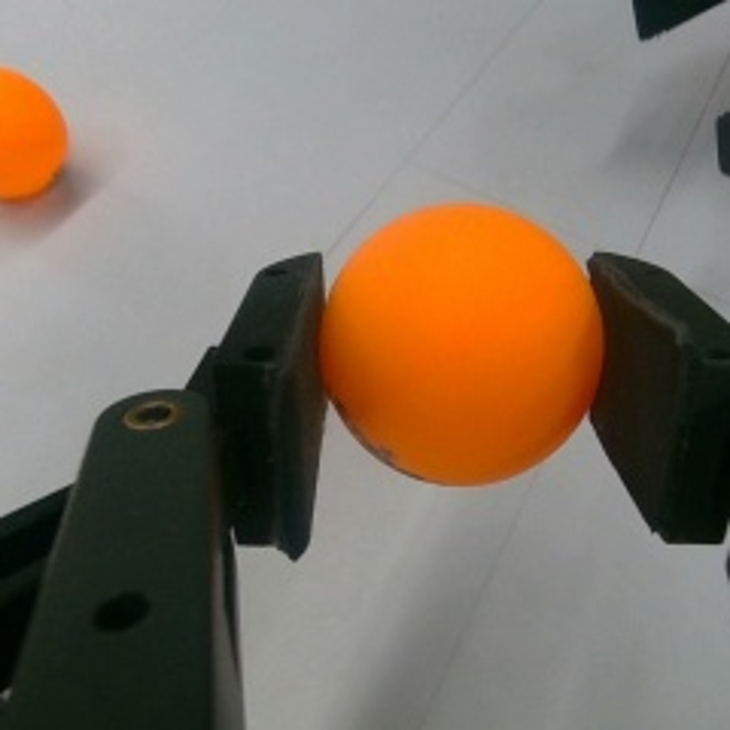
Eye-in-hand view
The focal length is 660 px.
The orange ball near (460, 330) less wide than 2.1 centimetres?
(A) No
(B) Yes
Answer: (A)
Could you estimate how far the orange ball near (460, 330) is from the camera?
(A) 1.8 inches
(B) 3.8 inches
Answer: (B)
